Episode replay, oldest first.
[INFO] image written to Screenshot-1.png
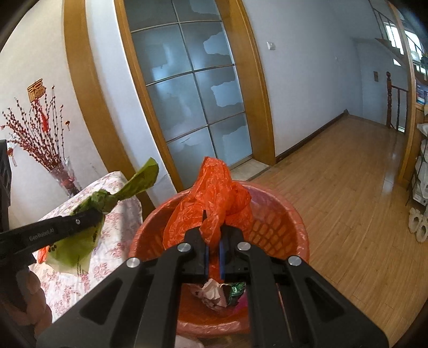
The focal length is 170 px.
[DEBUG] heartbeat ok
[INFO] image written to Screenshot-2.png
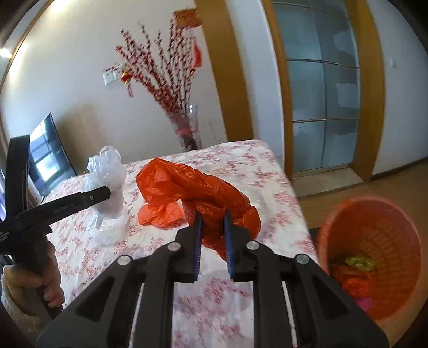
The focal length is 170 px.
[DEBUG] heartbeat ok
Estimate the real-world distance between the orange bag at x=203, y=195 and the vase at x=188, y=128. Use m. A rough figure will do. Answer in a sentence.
In the real scene, the orange bag at x=203, y=195 and the vase at x=188, y=128 are separated by 0.6m, point to point.
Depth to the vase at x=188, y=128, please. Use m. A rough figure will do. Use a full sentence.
The distance between the camera and the vase at x=188, y=128 comes out to 0.6m.
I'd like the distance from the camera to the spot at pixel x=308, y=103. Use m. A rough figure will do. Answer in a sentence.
Measured from the camera, the spot at pixel x=308, y=103 is 1.1m away.
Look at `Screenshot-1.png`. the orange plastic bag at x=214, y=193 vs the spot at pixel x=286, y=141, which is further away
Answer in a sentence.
Given the orange plastic bag at x=214, y=193 and the spot at pixel x=286, y=141, the farther one from the lens is the spot at pixel x=286, y=141.
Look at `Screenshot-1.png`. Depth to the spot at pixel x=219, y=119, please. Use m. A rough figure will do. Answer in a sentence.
From where the picture was taken, the spot at pixel x=219, y=119 is about 1.5m away.
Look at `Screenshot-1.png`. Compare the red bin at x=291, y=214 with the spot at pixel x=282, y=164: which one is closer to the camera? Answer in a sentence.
Between the red bin at x=291, y=214 and the spot at pixel x=282, y=164, the lens is nearest to the red bin at x=291, y=214.
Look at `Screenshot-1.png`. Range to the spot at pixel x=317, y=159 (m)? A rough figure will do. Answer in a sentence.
The spot at pixel x=317, y=159 has a depth from the camera of 1.5m.
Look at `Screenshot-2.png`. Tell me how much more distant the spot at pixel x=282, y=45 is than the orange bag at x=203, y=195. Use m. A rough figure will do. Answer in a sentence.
Along the depth axis, the spot at pixel x=282, y=45 lies beyond the orange bag at x=203, y=195 by 0.5m.
